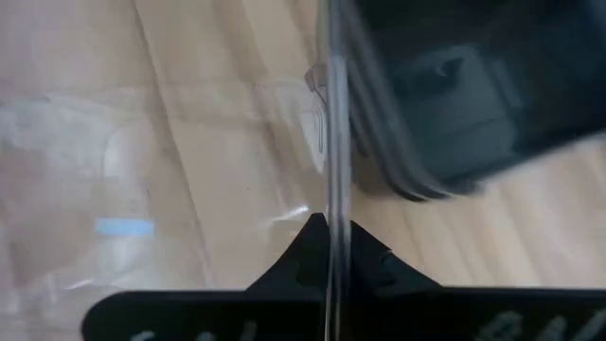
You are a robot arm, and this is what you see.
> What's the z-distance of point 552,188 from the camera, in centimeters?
The camera is 27.6 centimeters from point 552,188.
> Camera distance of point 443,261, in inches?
10.2 inches, roughly.
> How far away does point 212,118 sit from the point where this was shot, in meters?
Estimated at 0.266 meters.
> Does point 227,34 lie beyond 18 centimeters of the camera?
Yes
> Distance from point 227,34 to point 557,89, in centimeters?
31.1 centimeters
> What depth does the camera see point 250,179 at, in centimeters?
About 25.9 centimeters from the camera.
